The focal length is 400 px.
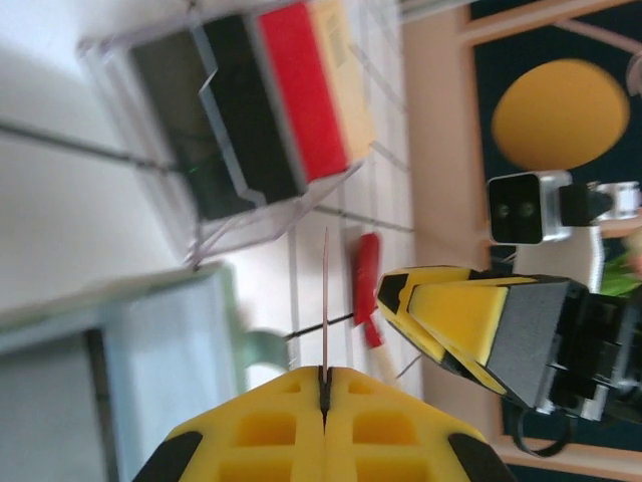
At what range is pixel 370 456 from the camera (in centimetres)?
5.7

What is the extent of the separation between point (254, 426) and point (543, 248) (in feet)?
0.72

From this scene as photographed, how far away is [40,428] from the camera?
0.435 ft

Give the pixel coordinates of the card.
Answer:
(326, 291)

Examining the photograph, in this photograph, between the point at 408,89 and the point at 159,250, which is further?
the point at 408,89

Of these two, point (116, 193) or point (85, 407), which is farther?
point (116, 193)

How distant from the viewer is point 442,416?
2.66 inches

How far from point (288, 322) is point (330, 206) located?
0.413 ft

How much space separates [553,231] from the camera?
21.8 centimetres

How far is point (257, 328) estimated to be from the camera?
24.8cm

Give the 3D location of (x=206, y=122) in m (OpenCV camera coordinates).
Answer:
(-0.050, -0.054, 0.175)

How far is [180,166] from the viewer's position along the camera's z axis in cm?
19.5

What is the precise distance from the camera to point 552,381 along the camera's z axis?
0.19 metres

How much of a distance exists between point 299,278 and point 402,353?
303 millimetres

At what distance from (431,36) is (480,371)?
701 mm

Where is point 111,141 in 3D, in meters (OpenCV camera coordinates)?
(-0.089, -0.044, 0.168)

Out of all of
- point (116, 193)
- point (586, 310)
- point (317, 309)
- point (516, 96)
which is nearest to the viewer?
point (116, 193)

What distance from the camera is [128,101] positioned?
17.4 centimetres

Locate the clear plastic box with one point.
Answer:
(252, 132)
